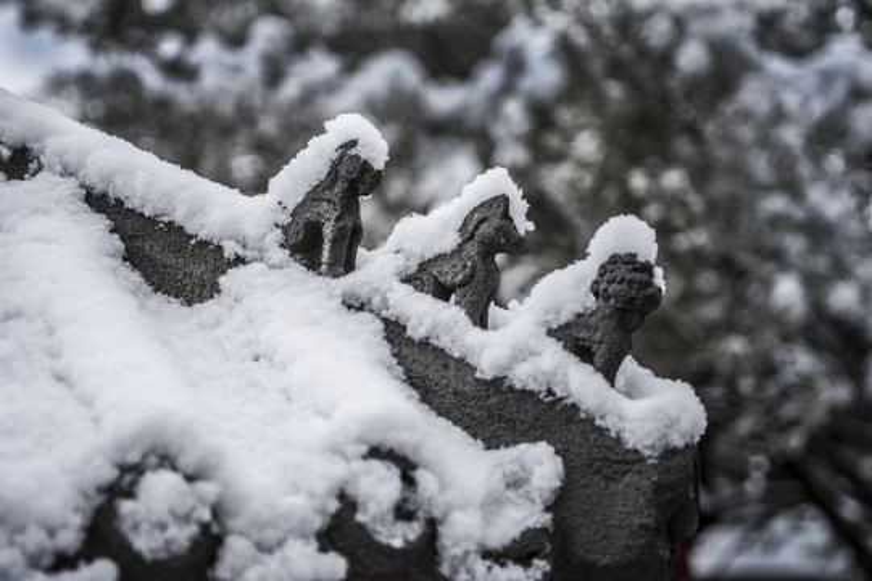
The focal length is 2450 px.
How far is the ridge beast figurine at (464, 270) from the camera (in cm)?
285.1
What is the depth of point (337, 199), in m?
2.900
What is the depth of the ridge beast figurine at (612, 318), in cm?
279.0
